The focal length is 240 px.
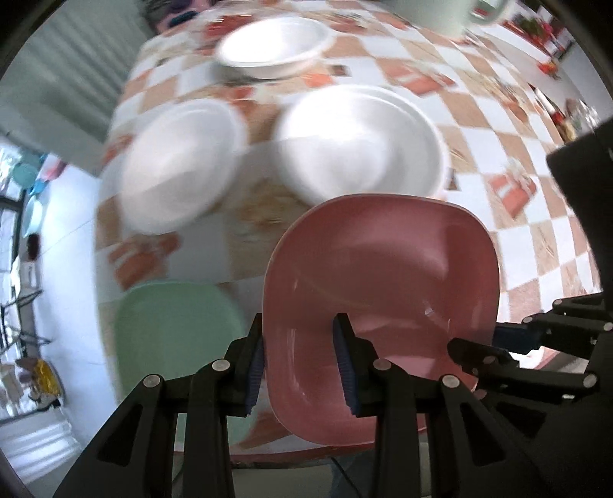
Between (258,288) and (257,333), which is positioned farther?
(258,288)

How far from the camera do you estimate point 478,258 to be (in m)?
0.124

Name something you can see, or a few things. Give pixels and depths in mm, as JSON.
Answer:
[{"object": "green plate", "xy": [172, 330], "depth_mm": 198}, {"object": "table", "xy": [479, 126], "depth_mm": 218}]

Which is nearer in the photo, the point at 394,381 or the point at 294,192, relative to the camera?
the point at 394,381

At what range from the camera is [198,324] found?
197 mm

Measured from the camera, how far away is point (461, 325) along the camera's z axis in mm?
138

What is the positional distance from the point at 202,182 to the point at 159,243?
81 millimetres

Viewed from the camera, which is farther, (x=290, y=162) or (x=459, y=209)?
(x=290, y=162)

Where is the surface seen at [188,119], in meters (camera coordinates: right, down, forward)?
(-0.117, -0.143, 0.190)

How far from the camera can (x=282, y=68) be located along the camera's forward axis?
218mm

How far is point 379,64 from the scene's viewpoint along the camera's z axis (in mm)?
238

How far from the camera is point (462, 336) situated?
13.6 centimetres

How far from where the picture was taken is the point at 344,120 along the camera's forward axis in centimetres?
19.6

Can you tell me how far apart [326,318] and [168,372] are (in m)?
0.181

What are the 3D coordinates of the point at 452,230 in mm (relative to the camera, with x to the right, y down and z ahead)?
(93, -18, 126)

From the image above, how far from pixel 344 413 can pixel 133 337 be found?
0.229m

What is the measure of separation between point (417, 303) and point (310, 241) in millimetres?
80

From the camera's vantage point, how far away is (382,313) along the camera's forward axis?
0.447ft
